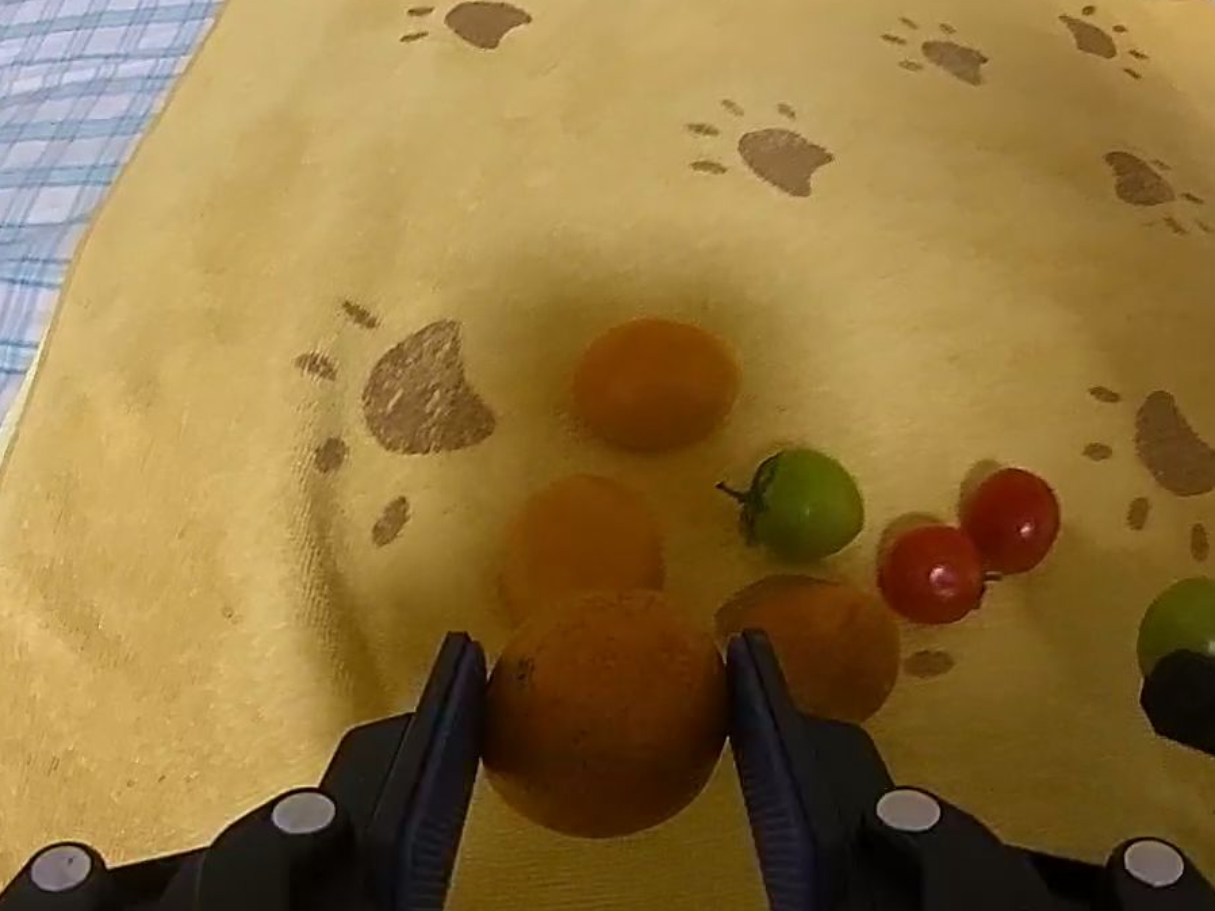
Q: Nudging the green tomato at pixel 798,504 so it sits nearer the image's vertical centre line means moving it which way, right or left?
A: left
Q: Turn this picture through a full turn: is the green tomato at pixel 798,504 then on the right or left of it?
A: right
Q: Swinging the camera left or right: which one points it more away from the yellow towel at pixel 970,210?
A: left
